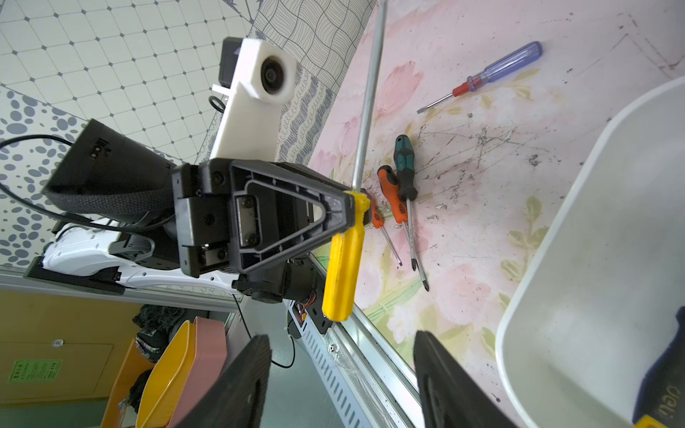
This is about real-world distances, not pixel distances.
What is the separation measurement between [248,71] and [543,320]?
0.985ft

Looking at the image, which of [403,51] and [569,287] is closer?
[569,287]

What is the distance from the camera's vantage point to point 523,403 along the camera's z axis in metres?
0.168

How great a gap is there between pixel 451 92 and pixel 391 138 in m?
0.119

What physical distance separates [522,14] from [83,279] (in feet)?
2.379

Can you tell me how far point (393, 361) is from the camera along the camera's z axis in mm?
320

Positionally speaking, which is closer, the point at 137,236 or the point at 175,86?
the point at 137,236

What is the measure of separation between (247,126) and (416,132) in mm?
321

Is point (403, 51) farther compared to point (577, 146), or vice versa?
point (403, 51)

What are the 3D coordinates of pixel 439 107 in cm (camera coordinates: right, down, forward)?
(16.4, -15.4, 39.1)

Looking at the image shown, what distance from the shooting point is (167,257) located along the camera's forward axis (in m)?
0.232

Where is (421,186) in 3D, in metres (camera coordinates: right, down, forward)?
(0.127, -0.032, 0.371)

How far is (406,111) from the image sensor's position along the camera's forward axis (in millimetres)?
450

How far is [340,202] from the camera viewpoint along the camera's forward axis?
12.0cm

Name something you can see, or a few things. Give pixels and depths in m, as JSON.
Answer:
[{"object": "purple-handled screwdriver", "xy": [500, 67], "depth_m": 0.313}]

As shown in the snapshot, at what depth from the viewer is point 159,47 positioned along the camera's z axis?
51.4cm

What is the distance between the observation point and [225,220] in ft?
0.504

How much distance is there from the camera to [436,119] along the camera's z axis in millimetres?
388
